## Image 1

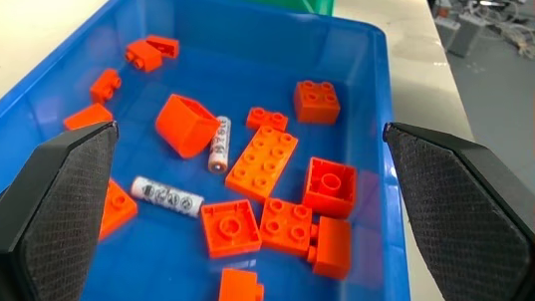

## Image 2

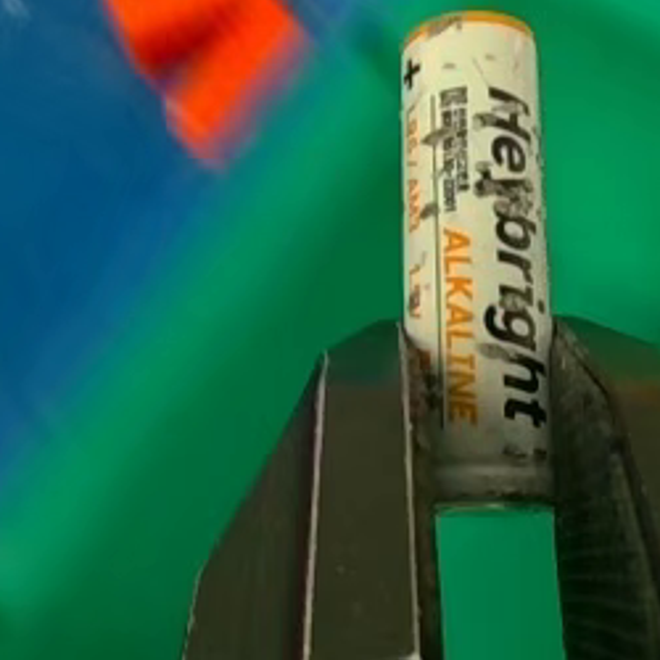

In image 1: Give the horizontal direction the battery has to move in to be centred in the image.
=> Right
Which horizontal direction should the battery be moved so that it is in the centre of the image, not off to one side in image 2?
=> Left
